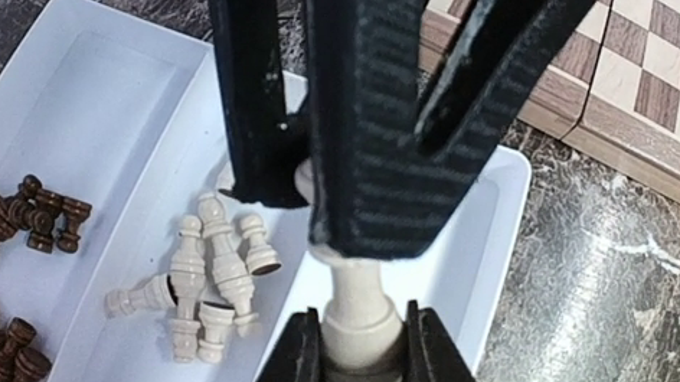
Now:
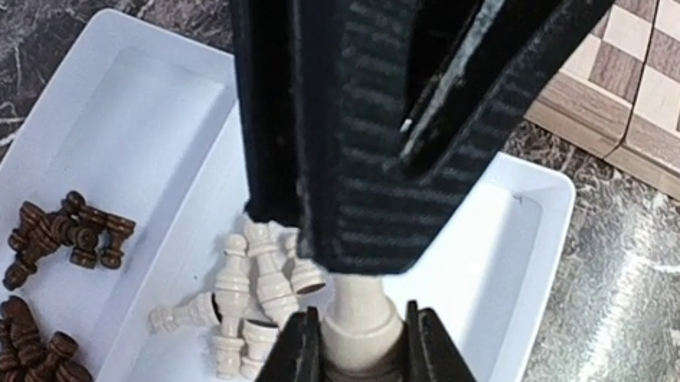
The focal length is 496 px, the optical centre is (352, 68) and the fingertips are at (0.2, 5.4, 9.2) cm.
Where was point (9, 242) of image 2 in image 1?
out of view
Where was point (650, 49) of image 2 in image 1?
[607, 31]
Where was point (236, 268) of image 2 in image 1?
[192, 250]
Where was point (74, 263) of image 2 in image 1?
[31, 247]
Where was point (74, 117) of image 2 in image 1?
[31, 101]
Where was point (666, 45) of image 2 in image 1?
[623, 27]
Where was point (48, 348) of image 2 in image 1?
[6, 334]
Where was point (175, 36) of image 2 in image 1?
[133, 19]
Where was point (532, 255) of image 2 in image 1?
[489, 236]
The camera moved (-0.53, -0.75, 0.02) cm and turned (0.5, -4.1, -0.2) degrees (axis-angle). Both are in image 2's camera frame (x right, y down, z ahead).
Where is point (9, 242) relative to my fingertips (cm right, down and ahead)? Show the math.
Same point in image 1: out of view, so can't triangulate
Depth ≈ 21.2 cm
Right of the camera ≈ -18.6 cm
Down from the camera ≈ 9.4 cm
Offset = (right, down, depth) − fingertips = (-18.6, 9.4, 21.2) − (0.2, 5.4, 9.2) = (-18.8, 4.0, 12.0) cm
Between the fingers? no
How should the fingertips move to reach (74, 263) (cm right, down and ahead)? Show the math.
Same point in image 1: (31, 247)
Lens distortion: too large to triangulate
Depth ≈ 20.6 cm
Right of the camera ≈ -13.8 cm
Down from the camera ≈ 9.6 cm
Offset = (right, down, depth) − fingertips = (-13.8, 9.6, 20.6) − (0.2, 5.4, 9.2) = (-14.0, 4.2, 11.4) cm
Between the fingers? no
